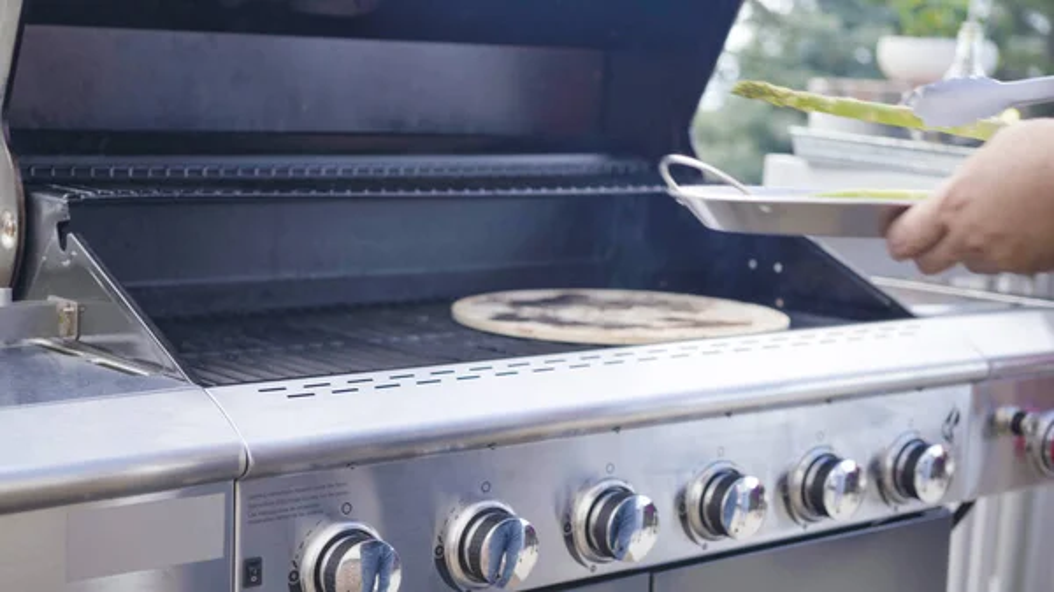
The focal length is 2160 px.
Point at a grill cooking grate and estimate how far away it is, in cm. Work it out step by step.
Pixel: (346, 339)
Opposite edges: (173, 345), (837, 324)
Apparent size = sqrt((837 - 173)^2 + (345 - 324)^2) = 664 px
Physical size: about 56.5 cm
Distance = focal length * physical size / apparent size = 2160 * 56.5 / 664 = 183.8 cm
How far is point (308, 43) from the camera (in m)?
2.027
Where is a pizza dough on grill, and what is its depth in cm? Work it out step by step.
Pixel: (612, 315)
Opposite edges: (454, 311), (787, 318)
Apparent size = sqrt((787 - 454)^2 + (318 - 311)^2) = 333 px
Physical size: about 30.2 cm
Distance = focal length * physical size / apparent size = 2160 * 30.2 / 333 = 195.9 cm
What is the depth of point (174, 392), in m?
1.534
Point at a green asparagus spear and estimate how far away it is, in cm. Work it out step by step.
Pixel: (859, 109)
Opposite edges: (733, 88), (996, 130)
Apparent size = sqrt((996 - 733)^2 + (130 - 88)^2) = 266 px
Physical size: about 21.4 cm
Distance = focal length * physical size / apparent size = 2160 * 21.4 / 266 = 173.8 cm
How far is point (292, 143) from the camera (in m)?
2.006
